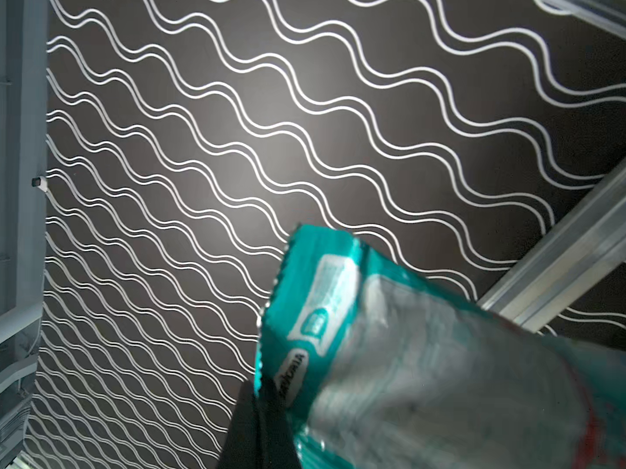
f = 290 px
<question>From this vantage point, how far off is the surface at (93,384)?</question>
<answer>Maybe 528 mm.</answer>
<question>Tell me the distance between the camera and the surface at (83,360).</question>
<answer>Looks like 510 mm.</answer>
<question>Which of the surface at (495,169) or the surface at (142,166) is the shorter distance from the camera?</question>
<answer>The surface at (495,169) is the nearer one.</answer>
